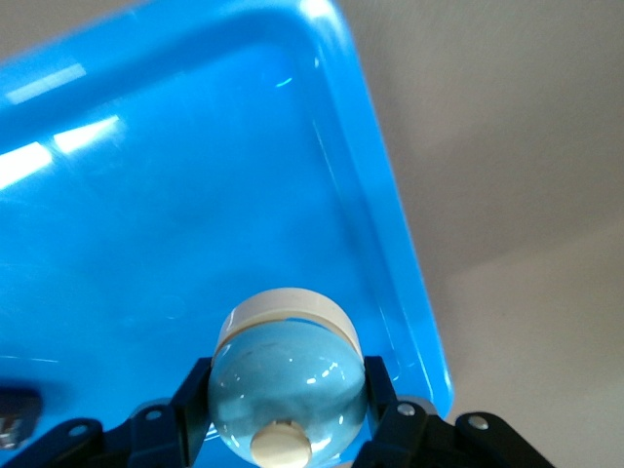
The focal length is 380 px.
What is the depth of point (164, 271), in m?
0.208
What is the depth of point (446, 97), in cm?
18.1
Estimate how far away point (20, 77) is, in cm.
14.1
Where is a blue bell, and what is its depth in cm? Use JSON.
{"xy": [287, 388], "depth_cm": 11.7}
